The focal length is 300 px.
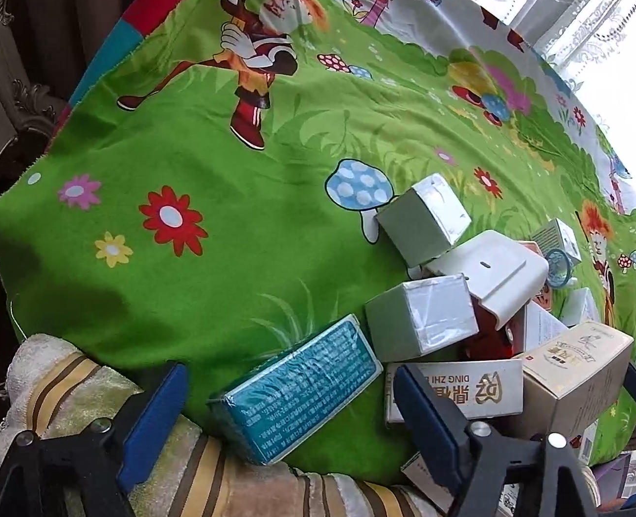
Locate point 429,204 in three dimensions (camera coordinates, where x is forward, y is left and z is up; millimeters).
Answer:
(158, -62, 31)

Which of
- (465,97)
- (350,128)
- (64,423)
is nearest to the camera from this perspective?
(64,423)

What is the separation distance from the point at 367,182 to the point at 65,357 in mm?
196

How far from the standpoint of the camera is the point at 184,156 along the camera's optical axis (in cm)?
13.8

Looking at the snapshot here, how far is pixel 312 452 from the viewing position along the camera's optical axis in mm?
122

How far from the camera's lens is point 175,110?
14.1 cm

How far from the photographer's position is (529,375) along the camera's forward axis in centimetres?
12.9

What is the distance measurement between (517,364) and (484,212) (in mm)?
155

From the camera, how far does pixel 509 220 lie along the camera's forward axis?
0.849 ft

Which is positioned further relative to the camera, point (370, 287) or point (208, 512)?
point (370, 287)

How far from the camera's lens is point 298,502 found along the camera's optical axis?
0.085 m

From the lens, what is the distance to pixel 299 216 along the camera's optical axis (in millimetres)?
163

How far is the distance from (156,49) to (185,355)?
0.195m

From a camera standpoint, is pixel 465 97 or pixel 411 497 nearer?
pixel 411 497

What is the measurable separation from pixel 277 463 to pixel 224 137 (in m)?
0.169

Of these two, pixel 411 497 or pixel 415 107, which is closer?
pixel 411 497

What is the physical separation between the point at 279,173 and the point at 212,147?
0.044m

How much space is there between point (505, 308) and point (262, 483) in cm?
14.7

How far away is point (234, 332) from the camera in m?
0.121

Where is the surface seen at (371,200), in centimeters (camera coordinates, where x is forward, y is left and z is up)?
(18.8, -3.4, 3.7)

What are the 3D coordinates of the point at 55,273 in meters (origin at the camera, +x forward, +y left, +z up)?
(0.094, 0.114, -0.004)

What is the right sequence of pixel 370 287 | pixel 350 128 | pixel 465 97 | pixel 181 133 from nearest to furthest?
pixel 181 133 → pixel 370 287 → pixel 350 128 → pixel 465 97

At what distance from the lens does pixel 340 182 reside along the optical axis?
7.23 inches
